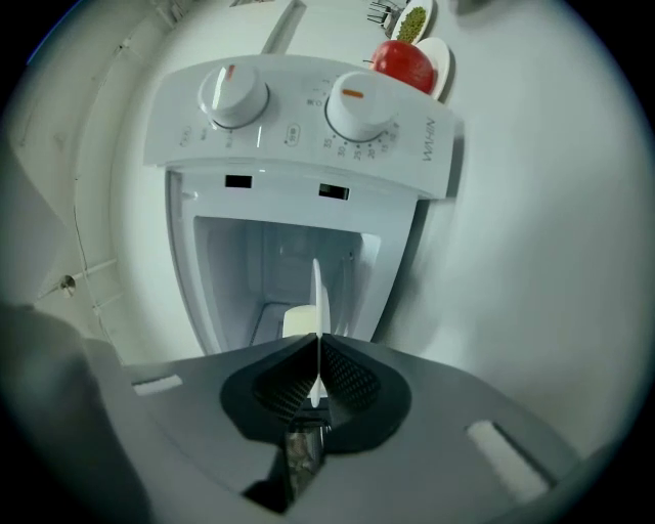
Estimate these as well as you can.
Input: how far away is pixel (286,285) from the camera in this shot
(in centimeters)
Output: 45.8 cm
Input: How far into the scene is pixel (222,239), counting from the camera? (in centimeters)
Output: 19.2 cm
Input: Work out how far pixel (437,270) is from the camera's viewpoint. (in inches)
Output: 4.9 in
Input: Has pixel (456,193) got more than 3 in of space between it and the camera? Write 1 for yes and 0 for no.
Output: 1
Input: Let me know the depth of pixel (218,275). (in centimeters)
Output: 18.5 cm
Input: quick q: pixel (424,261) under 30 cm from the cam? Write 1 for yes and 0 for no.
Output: 1
